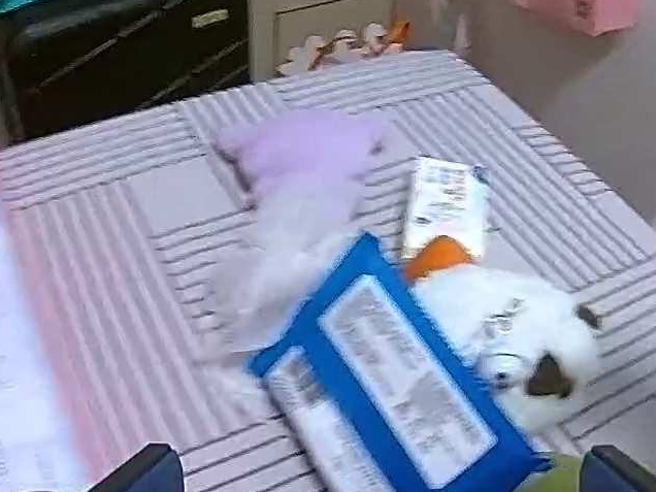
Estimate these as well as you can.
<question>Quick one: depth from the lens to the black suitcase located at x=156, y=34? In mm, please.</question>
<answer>Around 939 mm</answer>
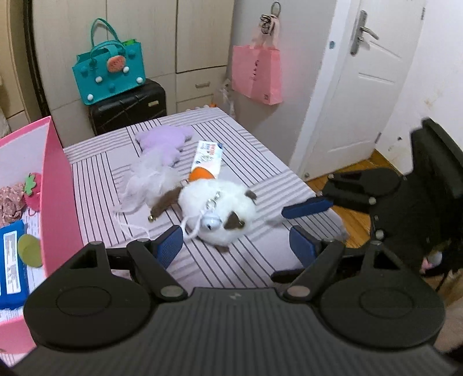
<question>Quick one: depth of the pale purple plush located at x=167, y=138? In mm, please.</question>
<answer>Around 339 mm</answer>
